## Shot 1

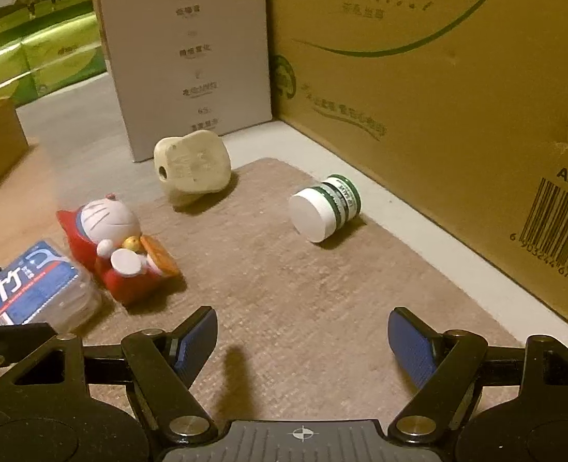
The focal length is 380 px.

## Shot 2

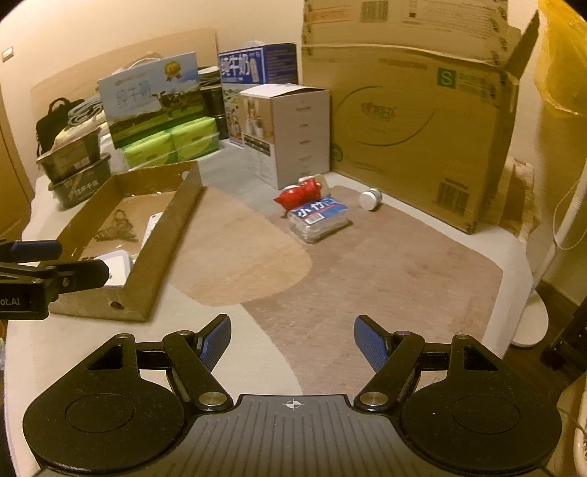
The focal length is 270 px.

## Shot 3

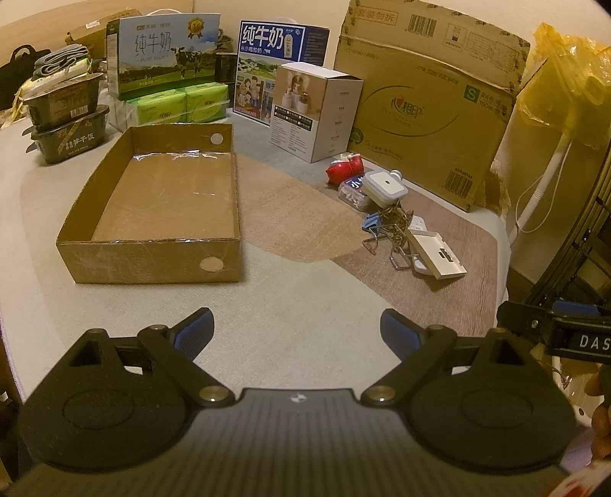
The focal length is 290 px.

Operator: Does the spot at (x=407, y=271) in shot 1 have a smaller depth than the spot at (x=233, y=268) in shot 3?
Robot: Yes.
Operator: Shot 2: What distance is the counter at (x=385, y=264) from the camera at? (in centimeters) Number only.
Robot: 35.1
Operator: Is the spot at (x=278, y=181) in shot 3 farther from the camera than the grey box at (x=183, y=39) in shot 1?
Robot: Yes.
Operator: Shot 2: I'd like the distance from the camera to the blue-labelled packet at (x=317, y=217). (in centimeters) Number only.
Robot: 38.8
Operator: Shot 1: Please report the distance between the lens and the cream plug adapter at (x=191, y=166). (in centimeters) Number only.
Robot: 24.4
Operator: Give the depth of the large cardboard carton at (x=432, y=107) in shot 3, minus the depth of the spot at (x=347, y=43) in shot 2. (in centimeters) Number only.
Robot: 10.6
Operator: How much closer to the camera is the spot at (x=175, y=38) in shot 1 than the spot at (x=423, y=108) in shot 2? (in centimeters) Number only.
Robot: 7.9
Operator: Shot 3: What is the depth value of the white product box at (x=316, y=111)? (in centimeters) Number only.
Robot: 49.4
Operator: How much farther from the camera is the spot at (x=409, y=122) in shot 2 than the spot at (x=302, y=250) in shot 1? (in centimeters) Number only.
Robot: 14.5
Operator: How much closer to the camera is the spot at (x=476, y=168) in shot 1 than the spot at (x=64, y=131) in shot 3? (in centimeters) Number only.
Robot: 23.2
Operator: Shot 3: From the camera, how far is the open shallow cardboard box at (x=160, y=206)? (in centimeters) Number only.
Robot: 38.6
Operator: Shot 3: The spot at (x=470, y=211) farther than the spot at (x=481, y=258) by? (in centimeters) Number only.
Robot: 11.7
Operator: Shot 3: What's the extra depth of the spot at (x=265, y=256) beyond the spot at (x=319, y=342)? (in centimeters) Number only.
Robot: 7.4
